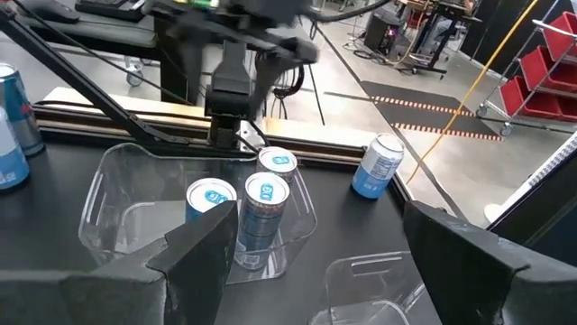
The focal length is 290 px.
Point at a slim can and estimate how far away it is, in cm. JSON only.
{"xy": [277, 162], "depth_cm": 38.5}
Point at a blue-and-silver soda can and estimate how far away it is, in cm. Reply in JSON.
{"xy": [267, 190], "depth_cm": 34.1}
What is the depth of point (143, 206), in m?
0.443
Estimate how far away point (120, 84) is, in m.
2.207
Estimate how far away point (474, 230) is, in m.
0.079
